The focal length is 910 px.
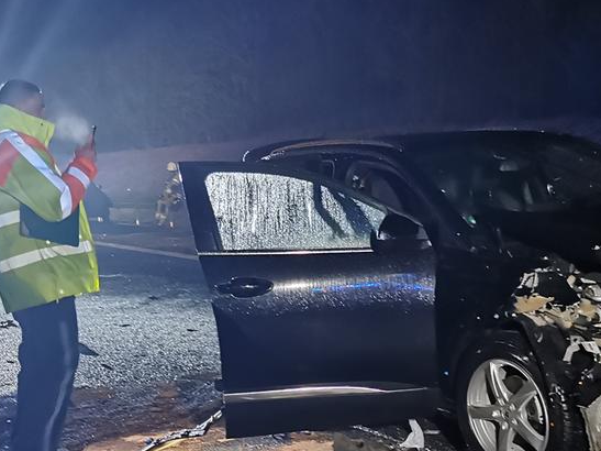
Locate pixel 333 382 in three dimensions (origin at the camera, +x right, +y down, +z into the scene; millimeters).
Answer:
(169, 784, 4561)

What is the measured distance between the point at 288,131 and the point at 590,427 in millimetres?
46272

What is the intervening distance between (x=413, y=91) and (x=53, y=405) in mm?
40637

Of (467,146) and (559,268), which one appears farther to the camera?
(467,146)

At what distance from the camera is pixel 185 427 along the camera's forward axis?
5492 mm

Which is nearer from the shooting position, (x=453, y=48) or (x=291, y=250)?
(x=291, y=250)

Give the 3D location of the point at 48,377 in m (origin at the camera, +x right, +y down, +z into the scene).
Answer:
(-1.31, 0.80, 4.98)

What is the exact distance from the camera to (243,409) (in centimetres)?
460

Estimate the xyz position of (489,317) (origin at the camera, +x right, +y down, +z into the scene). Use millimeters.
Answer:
(864, 420, 4082)

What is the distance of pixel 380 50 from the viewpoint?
151 ft

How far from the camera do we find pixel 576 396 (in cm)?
378

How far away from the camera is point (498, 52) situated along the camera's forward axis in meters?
38.0

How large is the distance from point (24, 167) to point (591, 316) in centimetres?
282

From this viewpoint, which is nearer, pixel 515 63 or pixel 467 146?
pixel 467 146

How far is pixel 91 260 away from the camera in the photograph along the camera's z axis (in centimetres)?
498

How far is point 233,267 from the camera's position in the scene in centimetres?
478

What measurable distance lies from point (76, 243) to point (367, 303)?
156 centimetres

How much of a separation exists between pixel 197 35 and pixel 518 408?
4999 centimetres

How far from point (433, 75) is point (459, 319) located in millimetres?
39804

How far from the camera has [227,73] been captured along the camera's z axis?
51.9 m

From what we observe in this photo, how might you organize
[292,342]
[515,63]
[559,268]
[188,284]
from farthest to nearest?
[515,63]
[188,284]
[292,342]
[559,268]

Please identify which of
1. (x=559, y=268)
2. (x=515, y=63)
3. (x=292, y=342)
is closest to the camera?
(x=559, y=268)

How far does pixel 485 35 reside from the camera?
39.0 meters
